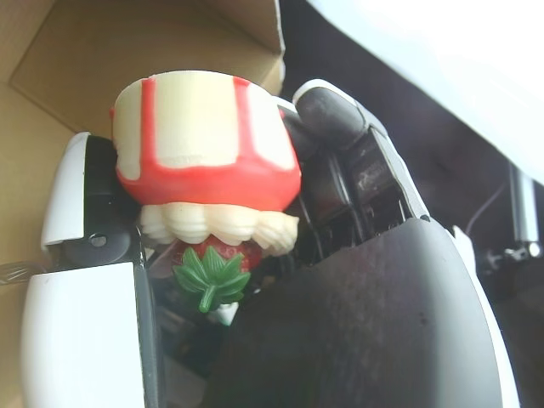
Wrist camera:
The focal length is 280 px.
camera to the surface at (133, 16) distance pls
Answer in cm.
21.0
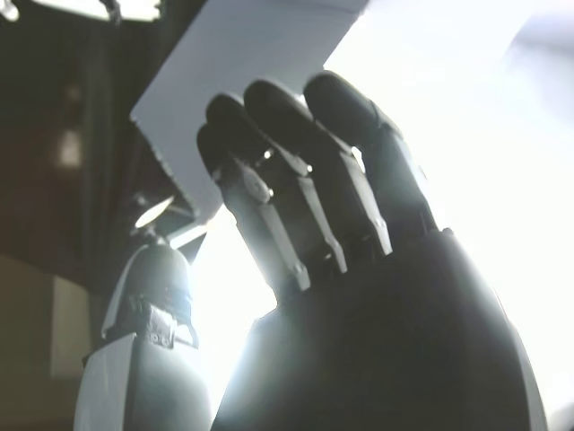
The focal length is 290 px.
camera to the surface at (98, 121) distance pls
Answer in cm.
72.6
